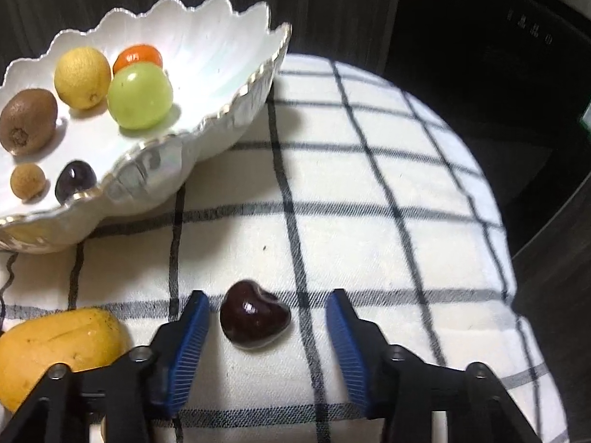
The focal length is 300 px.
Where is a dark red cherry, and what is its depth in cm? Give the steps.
Location: (253, 316)
Edge pixels: (225, 296), (276, 338)
Size in pixels = sqrt((276 - 225)**2 + (338 - 296)**2) = 66 px
True size ~ 2.6 cm
Distance from the camera = focal length * true size / size in pixels = 300 * 2.6 / 66 = 11.8 cm
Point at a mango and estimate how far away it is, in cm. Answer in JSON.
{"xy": [82, 337], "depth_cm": 9.5}
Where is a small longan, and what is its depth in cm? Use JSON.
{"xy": [28, 179], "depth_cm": 14.8}
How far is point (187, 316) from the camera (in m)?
0.101
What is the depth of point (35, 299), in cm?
12.8
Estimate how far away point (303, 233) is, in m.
0.155
